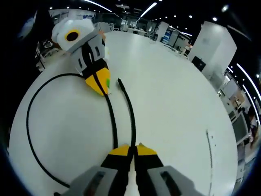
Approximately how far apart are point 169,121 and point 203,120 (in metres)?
0.15

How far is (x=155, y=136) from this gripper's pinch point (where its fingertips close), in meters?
0.03

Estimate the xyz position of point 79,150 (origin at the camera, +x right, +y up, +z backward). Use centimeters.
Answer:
(-7.6, -6.8, -9.6)

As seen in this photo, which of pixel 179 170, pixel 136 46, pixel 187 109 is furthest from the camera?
pixel 136 46

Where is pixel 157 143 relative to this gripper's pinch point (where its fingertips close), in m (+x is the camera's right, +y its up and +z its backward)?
(0.033, -0.013, -0.005)

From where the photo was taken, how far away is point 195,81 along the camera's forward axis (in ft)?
1.24

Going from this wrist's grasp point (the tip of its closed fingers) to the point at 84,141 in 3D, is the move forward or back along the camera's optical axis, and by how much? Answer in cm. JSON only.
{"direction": "back", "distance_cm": 2.1}

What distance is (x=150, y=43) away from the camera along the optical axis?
0.72 m

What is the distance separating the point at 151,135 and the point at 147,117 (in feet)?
0.11

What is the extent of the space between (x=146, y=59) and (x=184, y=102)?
248 millimetres

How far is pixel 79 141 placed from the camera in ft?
0.34

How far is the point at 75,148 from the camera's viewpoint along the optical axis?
0.10m

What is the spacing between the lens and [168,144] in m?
0.14

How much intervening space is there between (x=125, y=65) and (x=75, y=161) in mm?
284

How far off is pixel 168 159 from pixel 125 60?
31.3 centimetres

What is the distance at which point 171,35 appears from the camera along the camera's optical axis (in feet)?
12.75

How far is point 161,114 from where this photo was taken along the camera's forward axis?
0.17 m

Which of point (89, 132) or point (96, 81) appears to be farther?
point (96, 81)

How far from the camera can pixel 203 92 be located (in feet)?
1.08

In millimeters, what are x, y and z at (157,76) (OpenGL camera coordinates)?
(86, 90, -266)

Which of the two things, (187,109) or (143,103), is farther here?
(187,109)

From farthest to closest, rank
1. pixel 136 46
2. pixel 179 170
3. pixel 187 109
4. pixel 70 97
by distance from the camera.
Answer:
pixel 136 46
pixel 187 109
pixel 70 97
pixel 179 170

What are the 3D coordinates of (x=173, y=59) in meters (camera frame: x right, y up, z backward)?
(0.305, 0.320, -0.508)

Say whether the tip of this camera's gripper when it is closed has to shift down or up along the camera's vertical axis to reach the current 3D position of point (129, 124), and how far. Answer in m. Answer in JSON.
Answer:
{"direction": "up", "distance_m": 0.021}

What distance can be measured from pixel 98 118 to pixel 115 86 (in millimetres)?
86

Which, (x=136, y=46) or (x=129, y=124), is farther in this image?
(x=136, y=46)

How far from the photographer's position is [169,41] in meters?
4.29
